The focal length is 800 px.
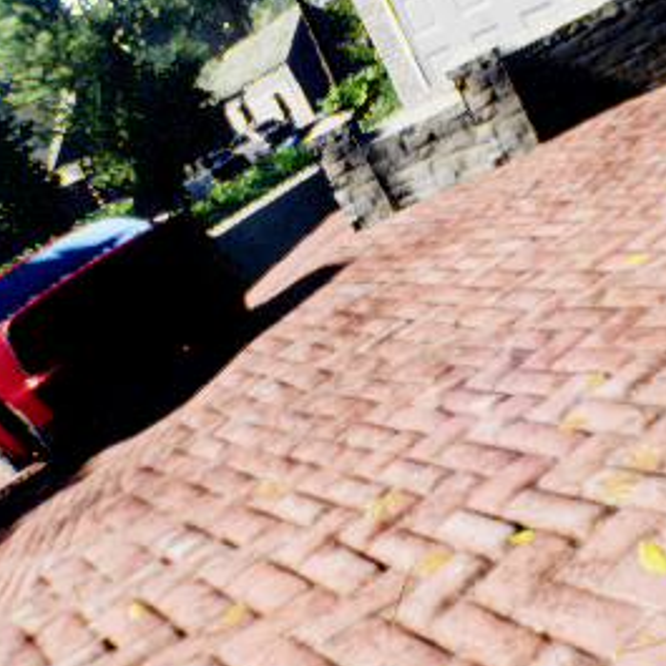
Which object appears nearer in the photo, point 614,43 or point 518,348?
point 518,348

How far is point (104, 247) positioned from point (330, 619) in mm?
4458

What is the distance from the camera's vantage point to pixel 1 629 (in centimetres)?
372

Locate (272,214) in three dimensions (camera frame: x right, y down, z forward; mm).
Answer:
(-888, -1805, 12162)

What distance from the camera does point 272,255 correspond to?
12.2m

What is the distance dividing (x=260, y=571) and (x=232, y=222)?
9314 millimetres

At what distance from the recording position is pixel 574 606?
205 cm

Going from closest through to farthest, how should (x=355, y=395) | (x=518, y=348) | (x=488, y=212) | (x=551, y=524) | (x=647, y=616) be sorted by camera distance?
(x=647, y=616), (x=551, y=524), (x=518, y=348), (x=355, y=395), (x=488, y=212)

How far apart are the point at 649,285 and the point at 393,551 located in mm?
1600

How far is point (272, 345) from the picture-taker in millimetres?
5379

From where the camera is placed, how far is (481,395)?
326 cm

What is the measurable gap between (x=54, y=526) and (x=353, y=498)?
243cm

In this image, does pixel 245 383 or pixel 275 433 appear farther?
pixel 245 383

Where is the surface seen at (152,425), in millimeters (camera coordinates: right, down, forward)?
(-1228, 628, 5621)

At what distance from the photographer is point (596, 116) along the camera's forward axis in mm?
6173

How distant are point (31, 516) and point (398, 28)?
9841 mm

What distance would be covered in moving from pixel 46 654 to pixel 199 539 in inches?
28.3

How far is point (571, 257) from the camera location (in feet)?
13.2

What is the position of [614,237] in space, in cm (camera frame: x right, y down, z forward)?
(142, -48, 395)

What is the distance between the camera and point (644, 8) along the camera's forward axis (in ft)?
19.4

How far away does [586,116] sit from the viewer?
6.24 meters

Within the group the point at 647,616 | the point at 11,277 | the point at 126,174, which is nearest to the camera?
the point at 647,616

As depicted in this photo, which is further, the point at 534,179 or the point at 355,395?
the point at 534,179
